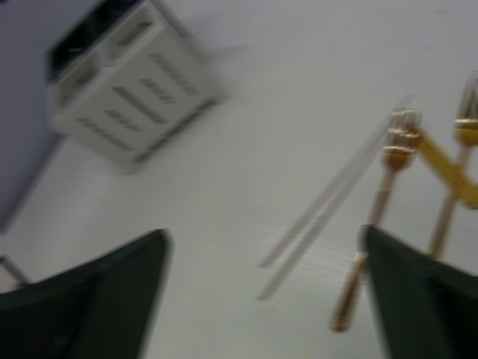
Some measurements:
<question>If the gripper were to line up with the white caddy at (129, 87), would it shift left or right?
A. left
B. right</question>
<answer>A.</answer>
